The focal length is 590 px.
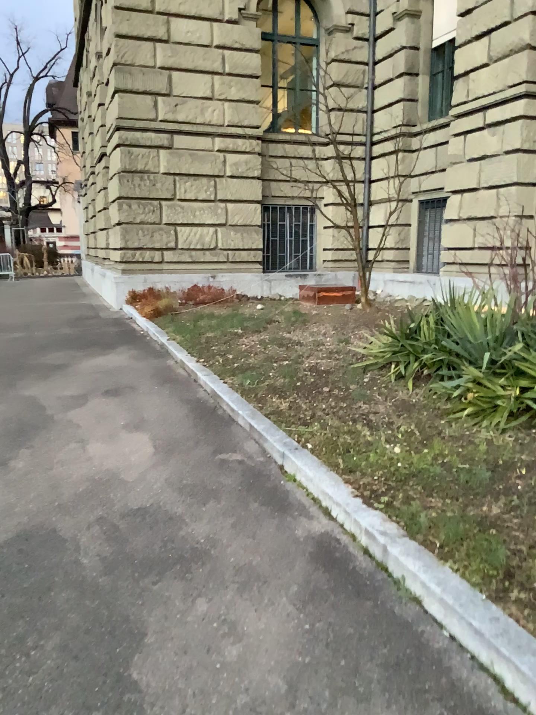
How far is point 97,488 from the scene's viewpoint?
3506 mm

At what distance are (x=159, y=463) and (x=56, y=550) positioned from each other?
113 centimetres

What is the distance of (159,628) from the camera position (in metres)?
2.25

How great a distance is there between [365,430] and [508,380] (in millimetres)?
1139

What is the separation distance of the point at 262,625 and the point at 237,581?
0.32 m

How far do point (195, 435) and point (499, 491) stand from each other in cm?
220

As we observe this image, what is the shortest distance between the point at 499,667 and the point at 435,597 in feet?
1.18

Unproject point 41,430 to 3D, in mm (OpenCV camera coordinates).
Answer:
(-1736, 621, 4555)

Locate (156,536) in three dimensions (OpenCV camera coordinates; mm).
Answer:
(-551, 930, 2945)

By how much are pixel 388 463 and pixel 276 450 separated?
739mm

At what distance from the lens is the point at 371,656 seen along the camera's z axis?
6.95ft

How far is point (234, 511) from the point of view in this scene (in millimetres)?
3221

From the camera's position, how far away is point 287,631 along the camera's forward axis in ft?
7.37

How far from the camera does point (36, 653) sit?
212cm

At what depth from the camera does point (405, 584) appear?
2439 mm

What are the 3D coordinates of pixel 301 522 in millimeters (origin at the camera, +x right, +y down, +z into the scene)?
(182, 906, 3100)

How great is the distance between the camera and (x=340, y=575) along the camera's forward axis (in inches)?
103

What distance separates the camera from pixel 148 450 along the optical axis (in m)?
4.14
